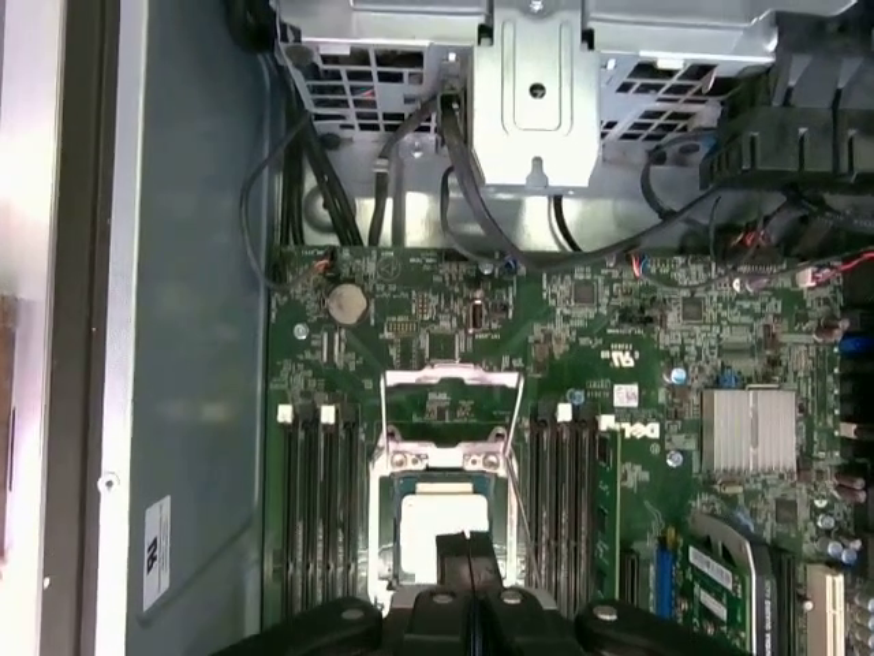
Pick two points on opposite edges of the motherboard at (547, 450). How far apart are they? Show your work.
True size ≈ 30.4 cm
Edges: (265, 442), (844, 459)
Size in pixels = sqrt((844 - 265)^2 + (459 - 442)^2) = 579 px
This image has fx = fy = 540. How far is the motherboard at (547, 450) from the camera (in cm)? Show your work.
Depth = focal length * true size / size in pixels = 540 * 30.4 / 579 = 28.4 cm
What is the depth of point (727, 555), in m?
0.229
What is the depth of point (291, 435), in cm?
27.0
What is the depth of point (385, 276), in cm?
27.9
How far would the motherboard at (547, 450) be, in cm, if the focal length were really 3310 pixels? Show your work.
Depth = focal length * true size / size in pixels = 3310 * 30.4 / 579 = 173.8 cm
